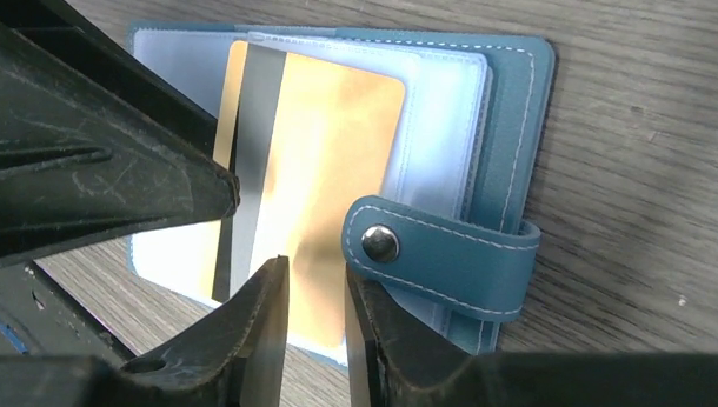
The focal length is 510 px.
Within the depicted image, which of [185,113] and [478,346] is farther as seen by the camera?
[185,113]

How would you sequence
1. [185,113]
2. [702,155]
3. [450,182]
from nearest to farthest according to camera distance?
[702,155], [450,182], [185,113]

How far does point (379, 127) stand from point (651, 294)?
0.243ft

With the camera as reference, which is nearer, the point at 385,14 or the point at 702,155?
the point at 702,155

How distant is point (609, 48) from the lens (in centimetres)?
11.3

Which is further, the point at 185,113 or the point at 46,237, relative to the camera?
the point at 185,113

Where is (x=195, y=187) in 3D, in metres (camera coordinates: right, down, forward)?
(-0.044, -0.004, 0.133)

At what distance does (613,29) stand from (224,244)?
12.6cm

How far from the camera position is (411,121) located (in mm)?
131

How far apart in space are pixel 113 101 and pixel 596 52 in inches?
4.39

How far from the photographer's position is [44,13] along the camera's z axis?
131 millimetres

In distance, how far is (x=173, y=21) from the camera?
7.31 inches

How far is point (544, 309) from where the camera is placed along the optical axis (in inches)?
5.07

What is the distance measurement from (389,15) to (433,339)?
0.295 ft

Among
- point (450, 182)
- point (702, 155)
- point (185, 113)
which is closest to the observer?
point (702, 155)

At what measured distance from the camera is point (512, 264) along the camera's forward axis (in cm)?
11.4

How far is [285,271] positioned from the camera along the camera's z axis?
143 millimetres

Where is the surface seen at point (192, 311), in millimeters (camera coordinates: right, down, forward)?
(-70, 45, 207)

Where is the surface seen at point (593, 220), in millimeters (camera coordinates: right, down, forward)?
(53, 4, 120)

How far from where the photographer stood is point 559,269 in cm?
12.5

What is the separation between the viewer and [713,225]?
4.25 inches

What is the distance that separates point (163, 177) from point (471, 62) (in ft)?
0.267

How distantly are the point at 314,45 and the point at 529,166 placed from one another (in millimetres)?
65
